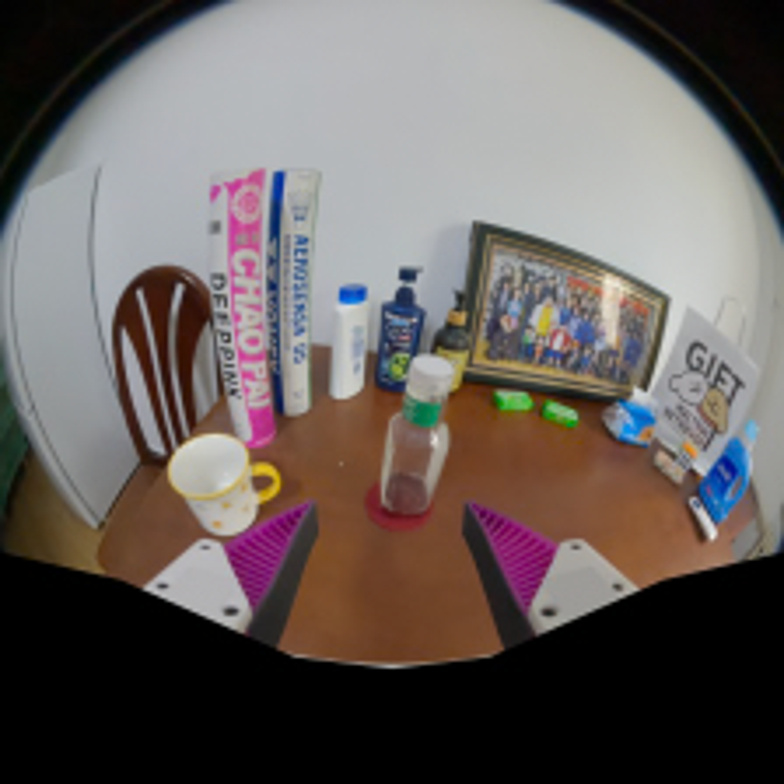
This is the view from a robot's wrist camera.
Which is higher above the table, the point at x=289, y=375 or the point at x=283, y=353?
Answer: point at x=283, y=353
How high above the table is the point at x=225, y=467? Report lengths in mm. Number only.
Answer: 53
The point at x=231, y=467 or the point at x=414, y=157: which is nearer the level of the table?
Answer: point at x=231, y=467
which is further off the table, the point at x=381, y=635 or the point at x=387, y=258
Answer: point at x=387, y=258
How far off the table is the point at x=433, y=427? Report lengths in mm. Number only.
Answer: 150
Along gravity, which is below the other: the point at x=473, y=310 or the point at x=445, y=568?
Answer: point at x=445, y=568
